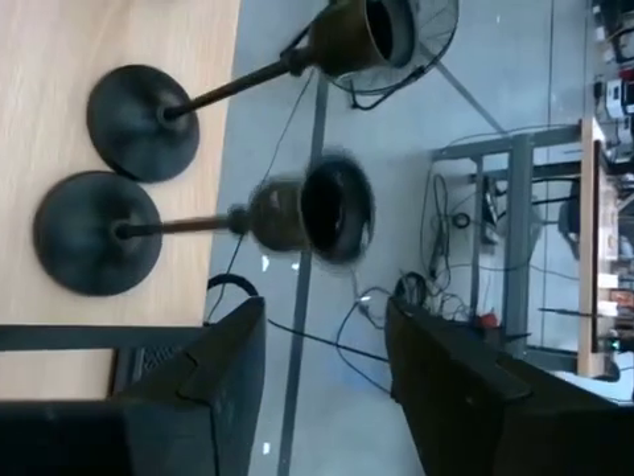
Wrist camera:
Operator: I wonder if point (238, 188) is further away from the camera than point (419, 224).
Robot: nope
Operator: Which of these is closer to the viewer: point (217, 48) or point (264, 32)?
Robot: point (217, 48)
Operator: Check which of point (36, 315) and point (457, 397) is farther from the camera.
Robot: point (36, 315)
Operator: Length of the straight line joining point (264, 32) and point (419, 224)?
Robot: 139 centimeters
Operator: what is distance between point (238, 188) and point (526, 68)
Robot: 360 centimeters
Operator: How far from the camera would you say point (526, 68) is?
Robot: 404 centimeters
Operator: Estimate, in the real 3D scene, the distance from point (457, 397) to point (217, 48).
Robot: 29 centimeters
